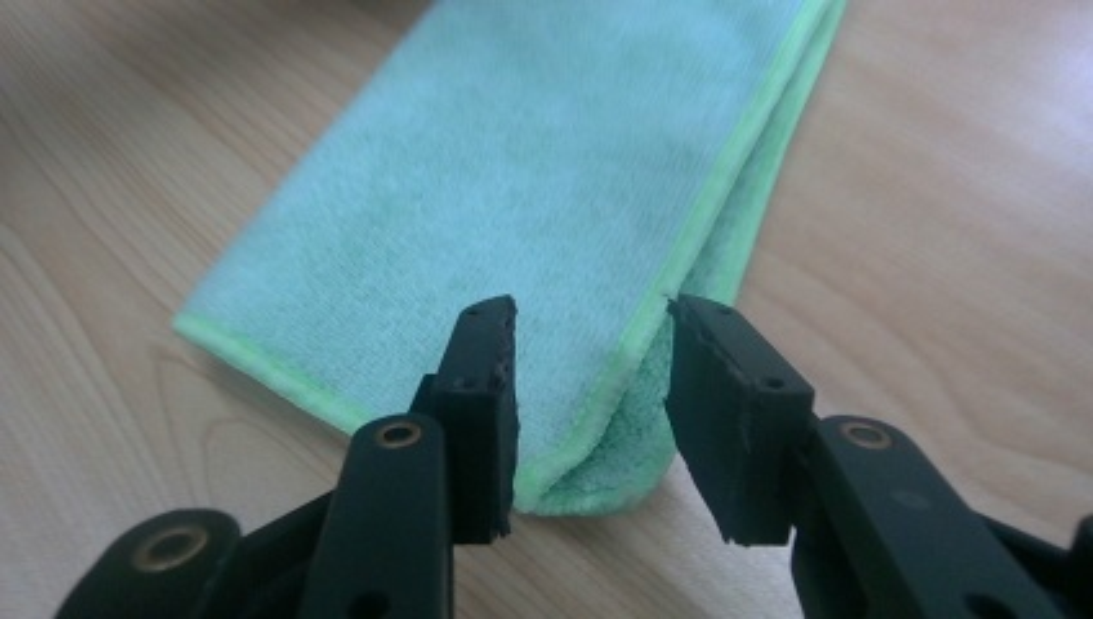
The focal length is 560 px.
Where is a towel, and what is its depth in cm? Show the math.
Position in the image: (540, 168)
Opposite edges: (337, 122), (738, 277)
Size in the image = √((738 − 337)² + (277 − 122)²) = 430 px
True size ≈ 13.5 cm
Depth = focal length × true size ÷ size in the image = 560 × 13.5 ÷ 430 = 17.6 cm
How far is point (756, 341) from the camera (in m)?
0.083
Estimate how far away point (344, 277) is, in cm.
15.7
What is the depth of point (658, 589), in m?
0.123
